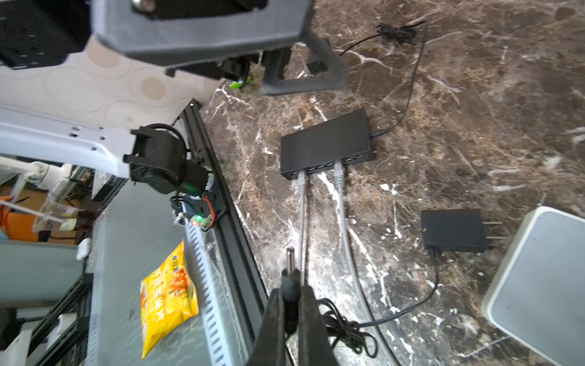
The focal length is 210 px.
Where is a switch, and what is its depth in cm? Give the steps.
Pixel: (326, 142)
Edges: (280, 155), (370, 133)
Span in the image = √((370 - 280)² + (155 - 133)²) = 93 px
True span ≈ 13.8 cm
Distance from the camera = focal length · true span / span in the image = 210 · 13.8 / 93 = 31.2 cm
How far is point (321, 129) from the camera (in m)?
0.311
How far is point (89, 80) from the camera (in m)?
0.512
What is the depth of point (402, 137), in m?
0.273
